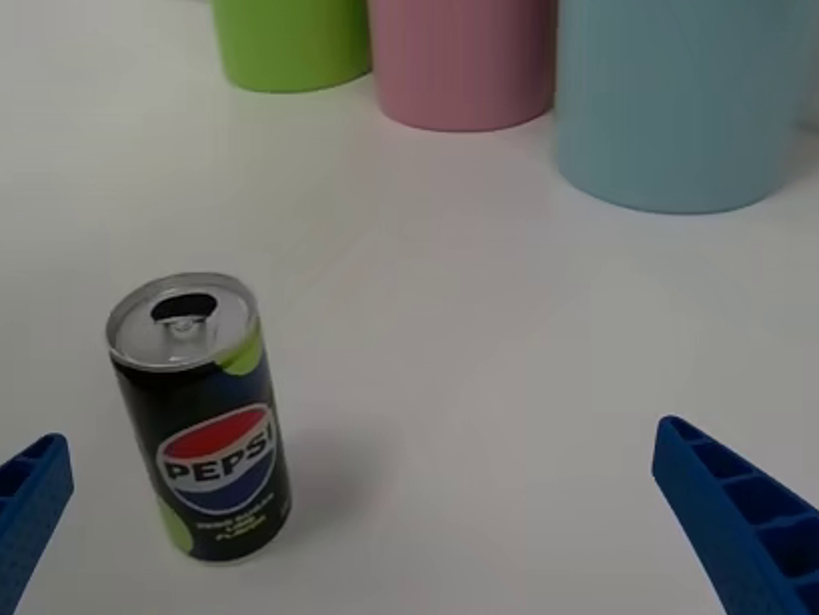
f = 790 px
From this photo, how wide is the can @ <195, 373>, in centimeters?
Something like 4.8 cm.
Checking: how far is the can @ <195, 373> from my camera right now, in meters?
Depth: 0.252 m.
